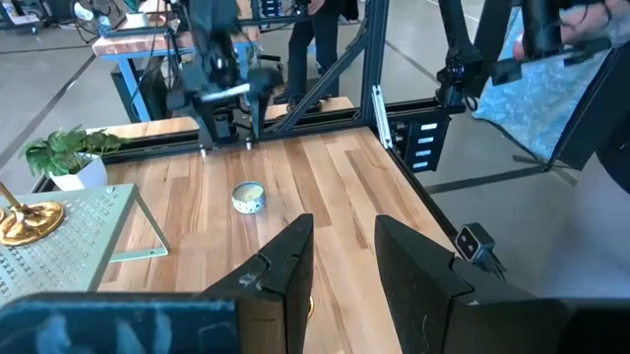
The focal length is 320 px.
**Question:** Pixel (174, 134) — depth? Use m. A rough figure will do. Tell me briefly.
**Answer:** The camera sees pixel (174, 134) at a depth of 0.8 m.

**Question:** Pixel (414, 106) — depth? Use m. A rough figure will do. Tell me briefly.
**Answer:** The camera sees pixel (414, 106) at a depth of 0.9 m.

**Question:** Pixel (555, 172) — depth? Use m. A rough figure will do. Tell me briefly.
**Answer:** The camera sees pixel (555, 172) at a depth of 2.1 m.

**Question:** Pixel (96, 205) — depth? Use m. A rough figure will do. Tell me briefly.
**Answer:** The camera sees pixel (96, 205) at a depth of 0.4 m.

**Question:** Pixel (540, 229) — depth? Use m. A rough figure will do. Tell me briefly.
**Answer:** The camera sees pixel (540, 229) at a depth of 1.7 m.

